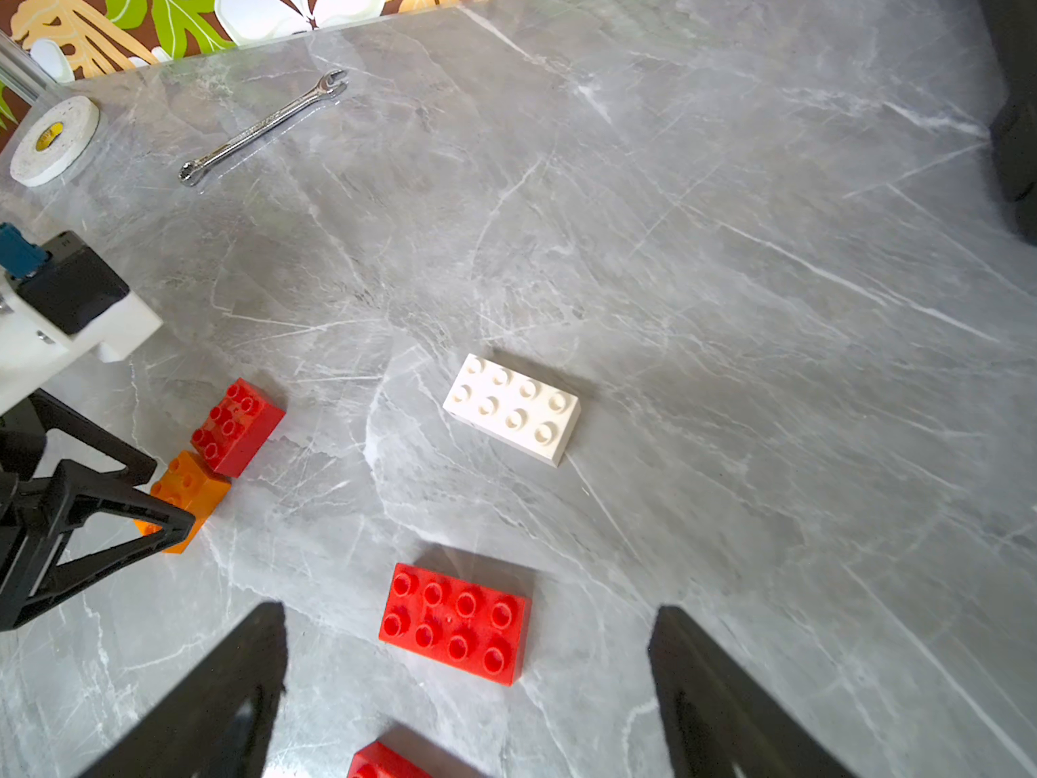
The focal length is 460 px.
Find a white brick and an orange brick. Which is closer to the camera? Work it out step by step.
White brick: at (500, 400), depth ≈ 23.4 cm
Orange brick: at (193, 488), depth ≈ 27.3 cm
Comparison: 23.4 < 27.3
Closer: white brick
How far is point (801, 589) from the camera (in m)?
0.187
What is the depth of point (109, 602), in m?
0.285
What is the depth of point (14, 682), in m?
0.284
